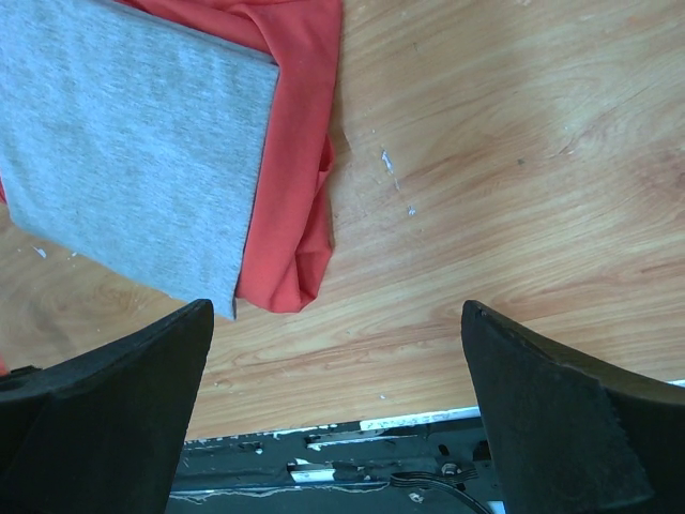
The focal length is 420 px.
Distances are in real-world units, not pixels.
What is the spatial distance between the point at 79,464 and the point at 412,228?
0.21m

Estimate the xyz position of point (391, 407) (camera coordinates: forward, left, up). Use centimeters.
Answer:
(31.4, -3.9, -11.5)

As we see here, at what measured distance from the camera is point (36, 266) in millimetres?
385

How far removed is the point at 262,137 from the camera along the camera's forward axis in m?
0.23

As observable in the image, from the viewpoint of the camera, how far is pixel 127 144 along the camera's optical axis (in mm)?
249

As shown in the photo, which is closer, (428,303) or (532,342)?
(532,342)

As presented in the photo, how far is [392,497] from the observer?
346mm

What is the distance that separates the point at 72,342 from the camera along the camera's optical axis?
41.4 cm

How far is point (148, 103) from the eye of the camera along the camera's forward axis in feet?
0.76

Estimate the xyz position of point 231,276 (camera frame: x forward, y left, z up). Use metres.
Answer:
(0.270, 0.070, -0.015)

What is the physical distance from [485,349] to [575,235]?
13.5cm

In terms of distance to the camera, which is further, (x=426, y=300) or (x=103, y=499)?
(x=426, y=300)

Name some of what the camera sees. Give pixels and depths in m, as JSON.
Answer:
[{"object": "red-and-grey cloth", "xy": [140, 129], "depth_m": 0.241}]

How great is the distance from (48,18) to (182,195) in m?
0.12

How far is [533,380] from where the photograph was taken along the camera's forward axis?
3.73 inches

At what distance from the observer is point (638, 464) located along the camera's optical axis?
0.06m

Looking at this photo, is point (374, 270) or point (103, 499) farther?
point (374, 270)

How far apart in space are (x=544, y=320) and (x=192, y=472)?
0.39 metres
